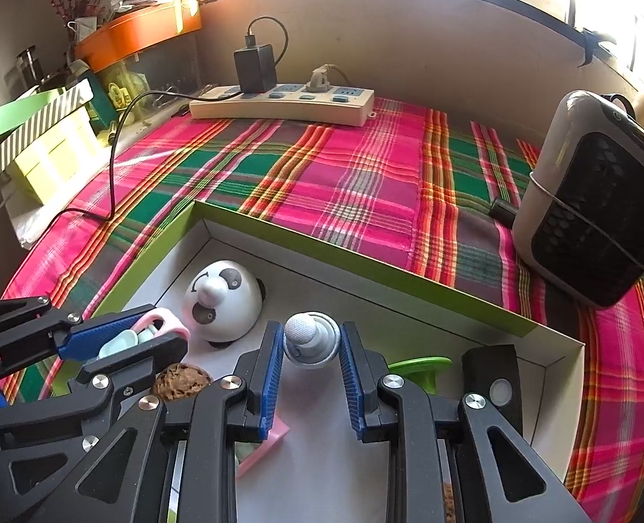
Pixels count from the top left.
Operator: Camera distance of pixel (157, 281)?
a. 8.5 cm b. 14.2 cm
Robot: b. 14.2 cm
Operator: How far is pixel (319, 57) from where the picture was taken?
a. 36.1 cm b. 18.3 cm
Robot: a. 36.1 cm
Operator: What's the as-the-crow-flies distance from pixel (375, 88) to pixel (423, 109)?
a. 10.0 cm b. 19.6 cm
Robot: a. 10.0 cm
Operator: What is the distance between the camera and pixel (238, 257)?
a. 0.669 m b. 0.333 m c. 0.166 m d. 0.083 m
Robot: c. 0.166 m
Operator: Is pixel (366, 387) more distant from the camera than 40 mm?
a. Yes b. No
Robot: a. Yes
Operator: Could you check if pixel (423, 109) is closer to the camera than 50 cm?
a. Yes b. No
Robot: a. Yes
